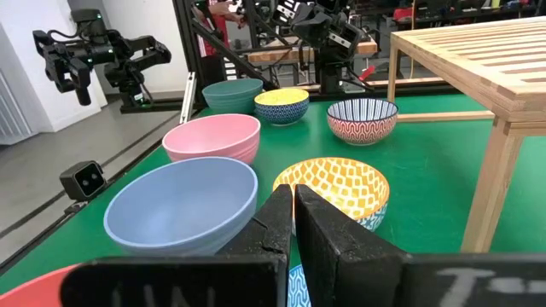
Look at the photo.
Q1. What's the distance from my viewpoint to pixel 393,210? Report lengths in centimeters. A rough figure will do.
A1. 33 cm.

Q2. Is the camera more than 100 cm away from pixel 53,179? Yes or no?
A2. Yes.

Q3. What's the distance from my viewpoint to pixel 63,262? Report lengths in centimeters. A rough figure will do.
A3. 32 cm.

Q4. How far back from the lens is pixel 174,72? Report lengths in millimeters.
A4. 4066 mm.

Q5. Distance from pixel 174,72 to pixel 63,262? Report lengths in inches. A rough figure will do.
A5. 163 in.

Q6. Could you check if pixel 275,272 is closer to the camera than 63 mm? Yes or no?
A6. Yes.

